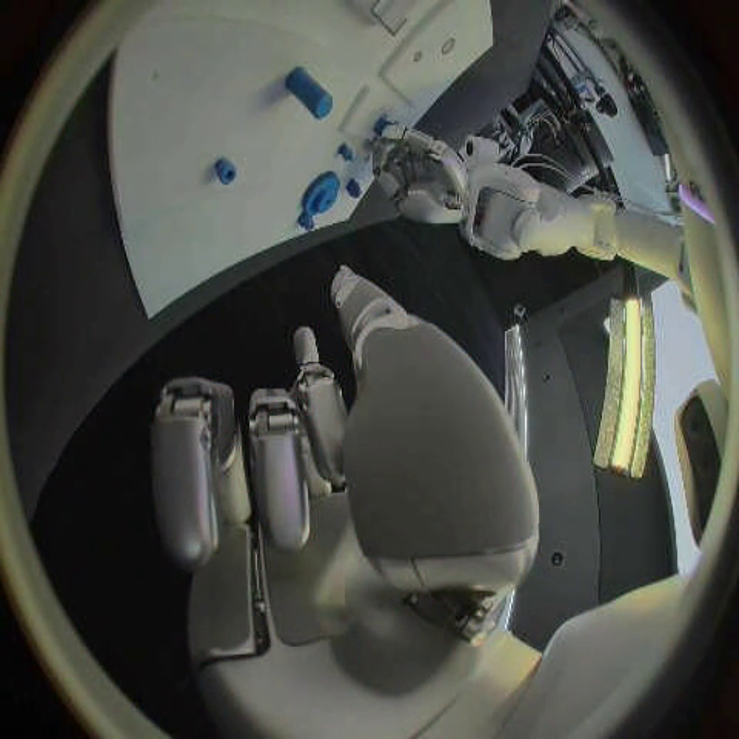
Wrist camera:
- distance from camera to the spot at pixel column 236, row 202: 15.0 cm
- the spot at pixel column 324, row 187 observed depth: 22.8 cm
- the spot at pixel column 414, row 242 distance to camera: 128.7 cm
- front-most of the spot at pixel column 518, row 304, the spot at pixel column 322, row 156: the spot at pixel column 322, row 156
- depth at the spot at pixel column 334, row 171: 23.4 cm
